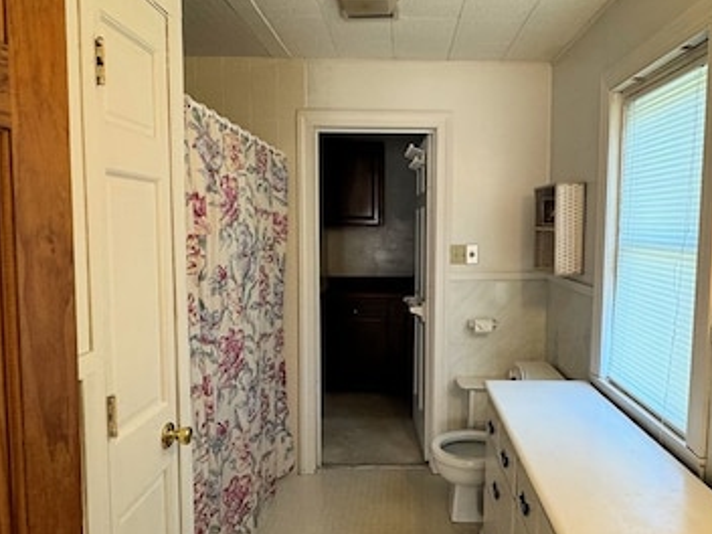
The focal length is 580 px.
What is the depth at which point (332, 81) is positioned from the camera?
3180 millimetres

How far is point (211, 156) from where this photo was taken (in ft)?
6.81

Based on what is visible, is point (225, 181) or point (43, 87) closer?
point (43, 87)

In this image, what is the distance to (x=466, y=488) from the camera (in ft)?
9.13

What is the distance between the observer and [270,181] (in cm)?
290

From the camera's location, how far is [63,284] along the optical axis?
0.85 meters

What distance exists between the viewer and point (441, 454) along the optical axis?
9.09ft

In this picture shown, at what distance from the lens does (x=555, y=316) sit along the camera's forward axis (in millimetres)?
3070

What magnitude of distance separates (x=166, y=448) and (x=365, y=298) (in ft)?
11.0

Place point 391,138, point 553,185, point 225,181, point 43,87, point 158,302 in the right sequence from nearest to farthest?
point 43,87 → point 158,302 → point 225,181 → point 553,185 → point 391,138

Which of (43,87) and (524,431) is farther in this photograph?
(524,431)

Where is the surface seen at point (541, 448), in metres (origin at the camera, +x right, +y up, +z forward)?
(0.57, -0.55, 1.72)

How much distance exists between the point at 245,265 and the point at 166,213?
2.97ft

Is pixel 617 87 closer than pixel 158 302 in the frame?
No

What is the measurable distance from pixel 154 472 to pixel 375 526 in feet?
5.23

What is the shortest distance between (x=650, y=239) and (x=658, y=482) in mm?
879

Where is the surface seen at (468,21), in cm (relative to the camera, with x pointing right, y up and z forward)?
(50, 109, 254)

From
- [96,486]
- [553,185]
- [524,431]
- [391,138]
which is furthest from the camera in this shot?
[391,138]

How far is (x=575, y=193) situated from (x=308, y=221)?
144cm

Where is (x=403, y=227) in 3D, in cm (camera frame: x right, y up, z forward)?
(44, 35, 519)

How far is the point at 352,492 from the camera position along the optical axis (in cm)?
317

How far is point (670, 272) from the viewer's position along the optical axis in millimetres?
1825

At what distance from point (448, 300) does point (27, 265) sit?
8.71 ft
